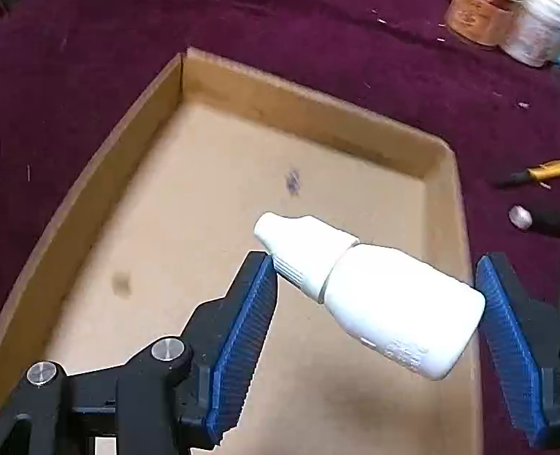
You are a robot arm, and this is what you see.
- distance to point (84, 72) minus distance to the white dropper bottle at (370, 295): 193 mm.
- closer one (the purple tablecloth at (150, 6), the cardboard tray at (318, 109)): The cardboard tray.
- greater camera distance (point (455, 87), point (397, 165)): Point (455, 87).
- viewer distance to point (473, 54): 475 mm.
